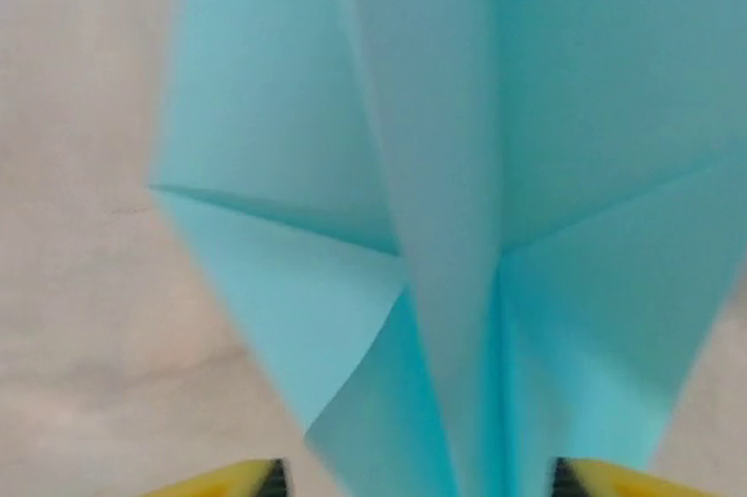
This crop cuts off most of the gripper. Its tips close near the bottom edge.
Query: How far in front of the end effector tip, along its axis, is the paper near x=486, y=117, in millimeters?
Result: Still 55 mm.
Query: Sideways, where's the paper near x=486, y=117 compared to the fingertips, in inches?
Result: 0.5 in right, approximately.
